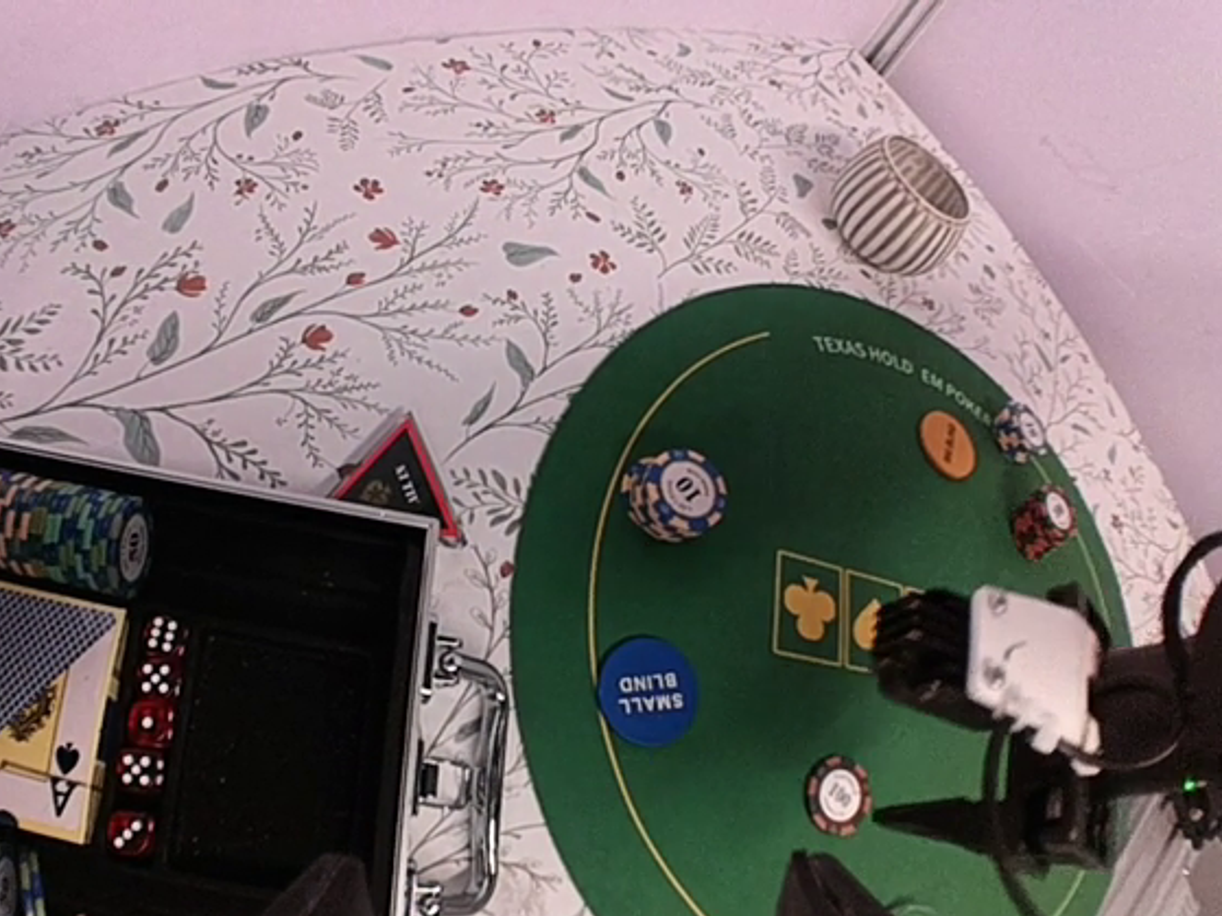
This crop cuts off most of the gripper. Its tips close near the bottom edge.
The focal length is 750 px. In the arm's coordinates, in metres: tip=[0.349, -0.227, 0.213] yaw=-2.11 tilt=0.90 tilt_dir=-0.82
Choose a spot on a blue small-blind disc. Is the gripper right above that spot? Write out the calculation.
Blue small-blind disc: at (645, 678)
Where the gripper would land: (414, 843)
Gap right in the image ~ 0.103 m
Gap up in the image ~ 0.073 m
Image right, in the arm's axes = (cos(yaw), sin(yaw)) = (cos(-2.11), sin(-2.11)) = (-0.513, -0.858)
Image up, in the arm's axes = (-sin(yaw), cos(yaw)) = (0.858, -0.513)
Move = gap right * image right + gap up * image up = 0.103 * (-0.513, -0.858) + 0.073 * (0.858, -0.513) = (0.010, -0.126) m
Goal = tip + move = (0.349, -0.227) + (0.010, -0.126) = (0.359, -0.353) m
Distance to move = sqrt(0.010**2 + (-0.126)**2) = 0.126 m
Lined up (within 0.02 m)? 0.126 >= 0.02, so no
